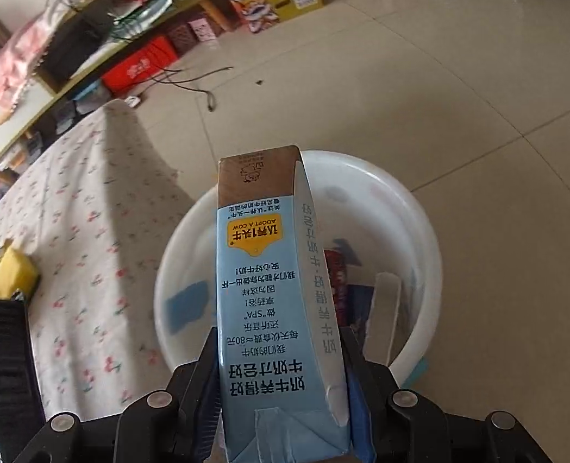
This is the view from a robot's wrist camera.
foreground pick, the white basin @ column 411, row 217 vs the spot at pixel column 1, row 274	white basin @ column 411, row 217
more distant: the spot at pixel column 281, row 41 or the light blue milk carton @ column 270, row 304	spot at pixel column 281, row 41
farther object (the spot at pixel column 413, row 120 | the spot at pixel column 349, row 208)	spot at pixel column 413, row 120
camera depth of the spot at pixel column 190, row 62 (cm)	104.2
the spot at pixel column 403, row 213 z distance from camera (cm)	20.4
the spot at pixel column 425, row 255 camera range (cm)	17.9
